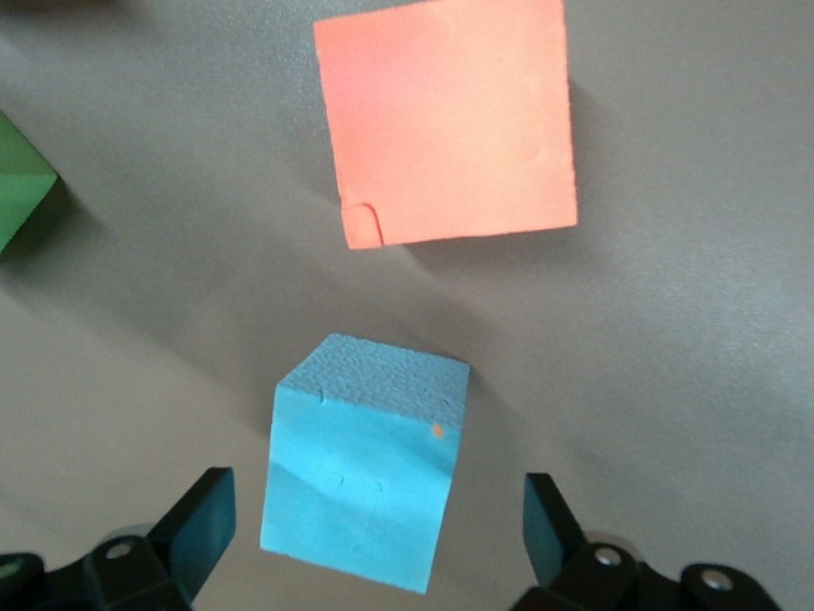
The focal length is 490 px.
Operator: For a 2.9 cm opening, is the light blue block narrow enough? Return JSON.
Robot: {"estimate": false}
Operator: Measure the light blue block for me, longest side. Measure in centimeters. Return JSON.
Robot: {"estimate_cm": 8.1}
